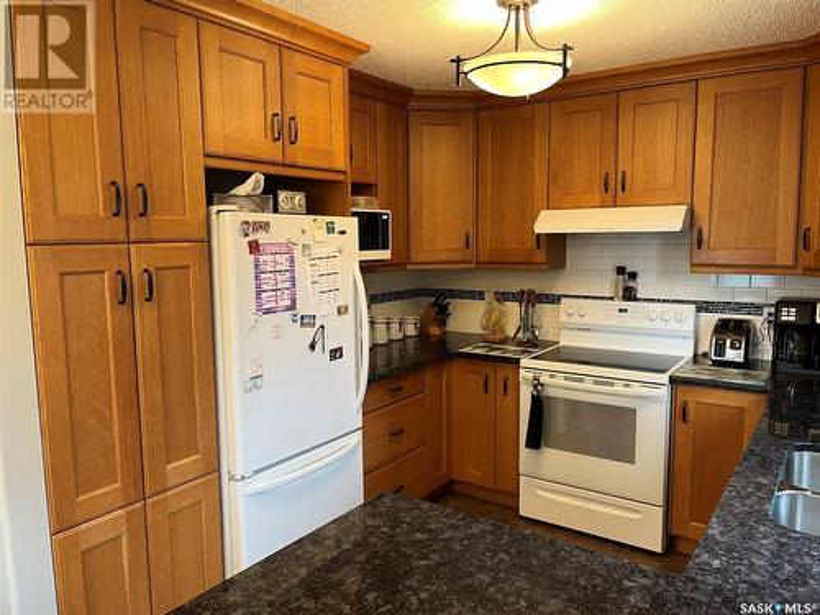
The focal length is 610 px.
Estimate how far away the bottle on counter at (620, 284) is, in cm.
353.3
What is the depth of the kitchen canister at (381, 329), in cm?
366.2
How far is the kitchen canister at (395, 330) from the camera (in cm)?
380.1
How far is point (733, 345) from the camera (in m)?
3.036
